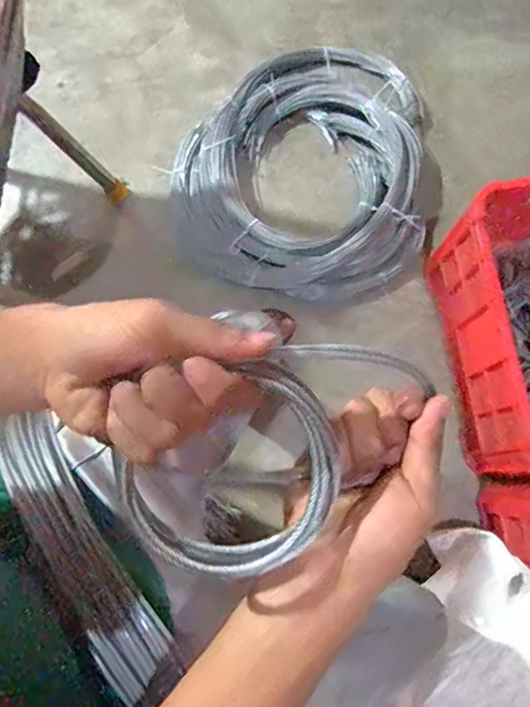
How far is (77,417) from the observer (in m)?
0.29

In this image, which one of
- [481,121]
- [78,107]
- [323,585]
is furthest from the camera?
[481,121]

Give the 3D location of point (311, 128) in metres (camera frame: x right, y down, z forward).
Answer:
(0.117, -0.568, 1.315)

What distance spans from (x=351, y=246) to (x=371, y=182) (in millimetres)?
217

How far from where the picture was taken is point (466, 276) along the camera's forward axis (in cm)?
104.7

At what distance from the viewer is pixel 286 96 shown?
130.3cm

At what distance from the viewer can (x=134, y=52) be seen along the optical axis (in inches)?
56.39

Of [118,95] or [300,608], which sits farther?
[118,95]

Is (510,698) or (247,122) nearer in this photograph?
(510,698)

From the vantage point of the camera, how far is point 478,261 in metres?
1.01

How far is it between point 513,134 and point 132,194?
1.19 metres

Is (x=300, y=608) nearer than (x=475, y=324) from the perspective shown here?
Yes

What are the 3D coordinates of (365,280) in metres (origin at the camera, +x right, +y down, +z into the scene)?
(0.230, -0.169, 1.216)

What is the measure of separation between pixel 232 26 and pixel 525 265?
1022mm

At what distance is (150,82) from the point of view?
56.60 inches

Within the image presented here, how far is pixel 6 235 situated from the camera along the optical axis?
51.33 inches

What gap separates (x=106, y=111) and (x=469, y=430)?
4.048 ft

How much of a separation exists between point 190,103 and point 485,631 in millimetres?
1407

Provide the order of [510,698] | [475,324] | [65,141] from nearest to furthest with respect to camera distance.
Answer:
[510,698]
[475,324]
[65,141]

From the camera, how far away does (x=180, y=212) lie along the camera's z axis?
4.225ft

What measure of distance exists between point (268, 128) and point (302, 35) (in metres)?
0.42

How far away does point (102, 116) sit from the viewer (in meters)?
1.43

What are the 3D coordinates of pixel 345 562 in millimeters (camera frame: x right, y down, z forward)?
(44, 114, 293)
